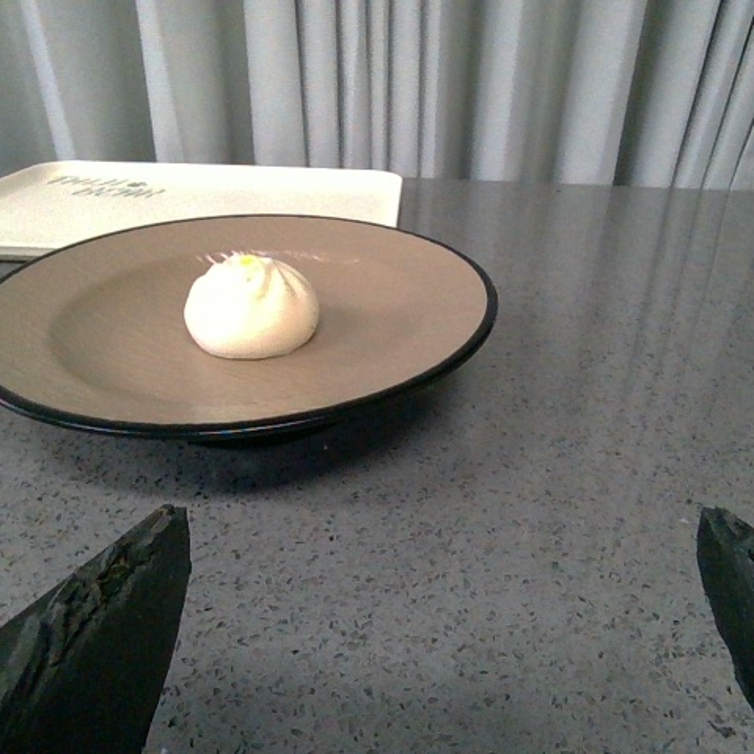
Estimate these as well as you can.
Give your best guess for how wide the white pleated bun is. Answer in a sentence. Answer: Edge to edge, the white pleated bun spans 2.2 in.
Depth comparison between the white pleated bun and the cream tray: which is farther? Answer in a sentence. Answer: Seen from the camera, of the white pleated bun and the cream tray the further one is the cream tray.
